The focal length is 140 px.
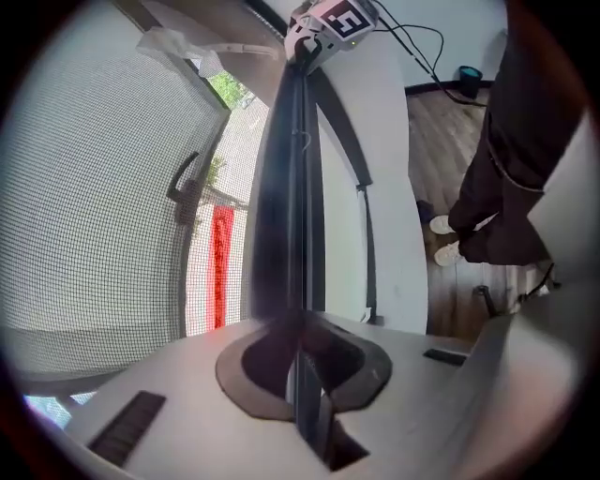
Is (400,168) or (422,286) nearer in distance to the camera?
(422,286)

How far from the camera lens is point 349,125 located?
50.2 cm

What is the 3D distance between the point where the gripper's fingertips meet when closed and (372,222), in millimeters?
903

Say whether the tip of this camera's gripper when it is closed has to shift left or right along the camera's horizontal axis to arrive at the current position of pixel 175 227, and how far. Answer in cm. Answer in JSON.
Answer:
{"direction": "left", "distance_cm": 30.9}

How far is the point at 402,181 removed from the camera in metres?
0.801

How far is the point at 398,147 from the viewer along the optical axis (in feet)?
1.939

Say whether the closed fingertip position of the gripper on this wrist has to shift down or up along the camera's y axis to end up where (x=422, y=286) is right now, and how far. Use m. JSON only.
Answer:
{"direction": "down", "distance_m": 0.217}

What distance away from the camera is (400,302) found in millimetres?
692

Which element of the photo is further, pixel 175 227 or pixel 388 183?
pixel 388 183

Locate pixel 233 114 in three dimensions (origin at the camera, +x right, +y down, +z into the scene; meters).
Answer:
(-0.243, -0.454, 0.387)

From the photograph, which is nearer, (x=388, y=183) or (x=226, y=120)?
(x=226, y=120)

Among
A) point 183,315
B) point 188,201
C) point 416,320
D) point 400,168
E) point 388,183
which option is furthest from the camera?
point 388,183

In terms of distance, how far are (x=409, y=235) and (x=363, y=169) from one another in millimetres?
494

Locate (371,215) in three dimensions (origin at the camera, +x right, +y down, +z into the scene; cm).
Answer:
(47.1, -16.3, 87.8)

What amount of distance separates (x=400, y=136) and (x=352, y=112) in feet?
0.970

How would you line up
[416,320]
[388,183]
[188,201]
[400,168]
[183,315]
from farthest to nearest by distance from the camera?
[388,183]
[400,168]
[416,320]
[188,201]
[183,315]

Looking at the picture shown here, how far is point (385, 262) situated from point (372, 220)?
0.284 meters

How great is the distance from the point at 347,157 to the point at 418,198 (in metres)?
0.557

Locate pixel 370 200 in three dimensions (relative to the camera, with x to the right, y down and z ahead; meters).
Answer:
(0.480, -0.272, 0.898)

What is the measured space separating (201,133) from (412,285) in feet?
3.911

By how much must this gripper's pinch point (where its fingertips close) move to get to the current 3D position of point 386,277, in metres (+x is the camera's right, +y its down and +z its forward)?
(0.509, 0.178, 0.653)

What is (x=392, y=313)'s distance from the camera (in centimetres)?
70.0

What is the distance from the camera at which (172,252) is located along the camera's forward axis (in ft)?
0.880

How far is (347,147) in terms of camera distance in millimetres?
623

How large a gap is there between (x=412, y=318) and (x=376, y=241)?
0.521 metres

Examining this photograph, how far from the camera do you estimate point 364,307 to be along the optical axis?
29.54 inches

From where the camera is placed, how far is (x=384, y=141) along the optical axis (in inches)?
22.28
